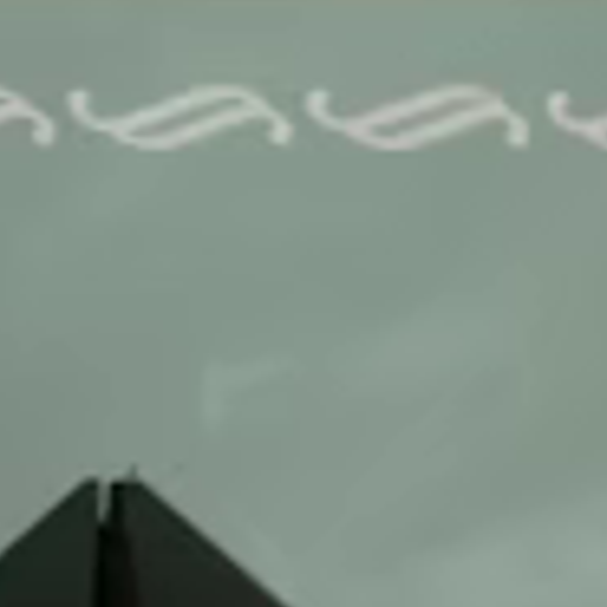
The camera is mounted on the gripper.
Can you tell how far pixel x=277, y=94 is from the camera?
The camera depth at pixel x=277, y=94 is 22.7 cm.

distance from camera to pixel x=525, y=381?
The camera depth at pixel x=525, y=381 is 24.7 cm.

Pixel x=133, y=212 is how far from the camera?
Pixel x=133, y=212 sits 23.0 cm from the camera.

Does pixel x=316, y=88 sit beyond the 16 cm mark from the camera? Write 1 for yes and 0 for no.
1

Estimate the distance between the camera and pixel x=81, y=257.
Pixel x=81, y=257 lies at roughly 23.2 cm from the camera.

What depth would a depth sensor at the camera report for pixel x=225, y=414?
Measured from the camera, pixel x=225, y=414 is 24.4 cm away.

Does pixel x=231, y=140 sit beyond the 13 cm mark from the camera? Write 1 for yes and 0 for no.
1

